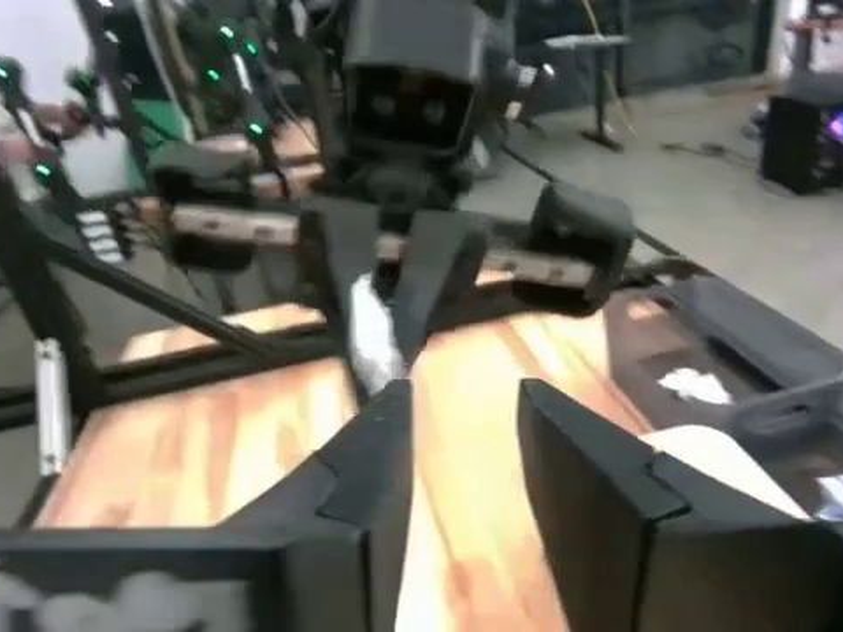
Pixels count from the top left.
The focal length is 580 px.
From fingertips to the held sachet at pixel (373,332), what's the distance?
71mm from the fingertips.
